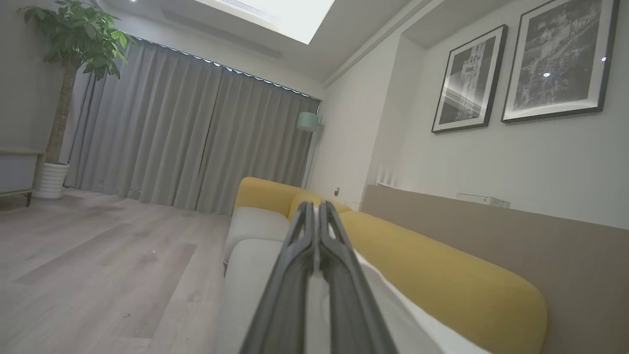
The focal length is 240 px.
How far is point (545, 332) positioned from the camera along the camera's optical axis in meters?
0.684

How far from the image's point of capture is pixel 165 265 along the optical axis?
1.637m

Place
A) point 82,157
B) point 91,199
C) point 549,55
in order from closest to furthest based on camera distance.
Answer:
point 549,55 < point 91,199 < point 82,157

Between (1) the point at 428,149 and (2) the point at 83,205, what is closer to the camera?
(1) the point at 428,149

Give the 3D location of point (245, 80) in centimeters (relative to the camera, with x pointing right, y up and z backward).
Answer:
(-101.5, 157.2, -352.4)

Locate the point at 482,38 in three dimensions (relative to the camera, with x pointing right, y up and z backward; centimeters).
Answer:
(107.5, 95.2, -148.4)

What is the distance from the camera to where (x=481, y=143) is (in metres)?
1.381

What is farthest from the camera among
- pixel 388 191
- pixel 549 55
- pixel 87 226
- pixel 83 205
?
pixel 83 205

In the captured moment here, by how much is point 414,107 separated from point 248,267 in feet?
5.937

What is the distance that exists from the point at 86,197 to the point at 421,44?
3898 millimetres

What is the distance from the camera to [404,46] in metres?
1.990

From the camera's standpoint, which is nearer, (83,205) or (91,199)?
(83,205)

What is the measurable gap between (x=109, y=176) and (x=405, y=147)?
143.70 inches

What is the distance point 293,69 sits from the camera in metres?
3.683

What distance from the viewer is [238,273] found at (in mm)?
1095

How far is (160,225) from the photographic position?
96.61 inches

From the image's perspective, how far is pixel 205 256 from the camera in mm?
1955

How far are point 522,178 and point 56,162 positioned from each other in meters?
3.887

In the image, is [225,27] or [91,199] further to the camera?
[225,27]

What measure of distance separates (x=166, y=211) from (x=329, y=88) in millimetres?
2815

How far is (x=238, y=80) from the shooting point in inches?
137.44

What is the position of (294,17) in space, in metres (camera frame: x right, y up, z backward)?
(-0.204, 1.763, -2.460)

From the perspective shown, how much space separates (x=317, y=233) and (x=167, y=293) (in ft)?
5.295
